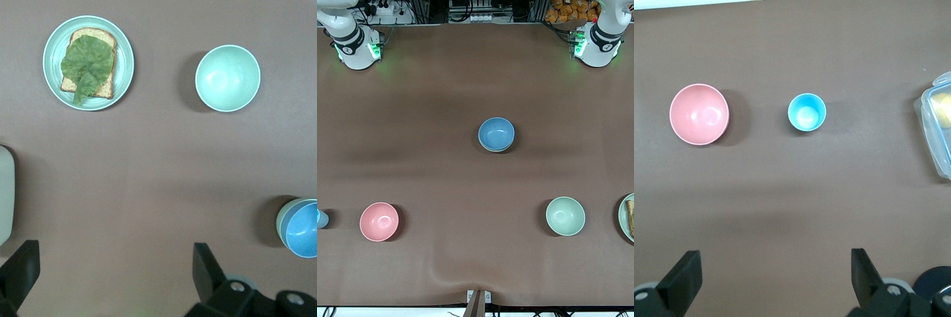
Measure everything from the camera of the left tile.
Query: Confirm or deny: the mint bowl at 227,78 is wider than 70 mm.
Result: yes
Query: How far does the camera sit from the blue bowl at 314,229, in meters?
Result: 0.618 m
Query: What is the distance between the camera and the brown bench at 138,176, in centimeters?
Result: 63.1 cm
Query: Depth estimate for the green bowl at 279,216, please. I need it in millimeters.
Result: 611 mm
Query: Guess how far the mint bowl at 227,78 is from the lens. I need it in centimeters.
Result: 58.1 cm
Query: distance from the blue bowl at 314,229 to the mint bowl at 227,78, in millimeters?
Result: 413 mm
